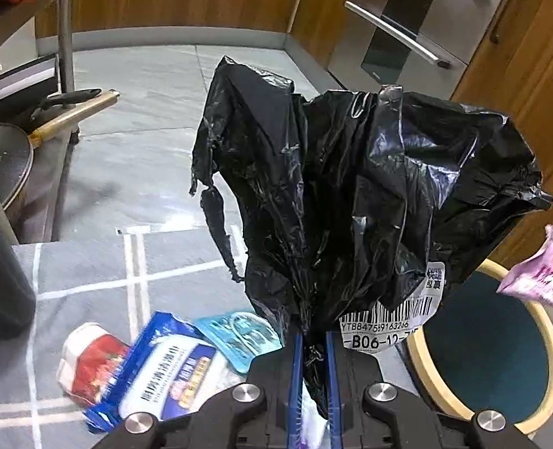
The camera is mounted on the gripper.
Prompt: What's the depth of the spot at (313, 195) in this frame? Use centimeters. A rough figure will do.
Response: 10 cm.

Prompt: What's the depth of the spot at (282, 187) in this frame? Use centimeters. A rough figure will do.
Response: 10 cm.

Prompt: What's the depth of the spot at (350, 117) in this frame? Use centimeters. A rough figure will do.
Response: 9 cm.

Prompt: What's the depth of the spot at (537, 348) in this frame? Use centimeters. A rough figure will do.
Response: 36 cm.

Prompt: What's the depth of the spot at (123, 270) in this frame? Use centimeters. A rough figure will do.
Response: 35 cm.

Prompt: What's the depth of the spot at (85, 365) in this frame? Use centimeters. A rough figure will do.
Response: 24 cm.

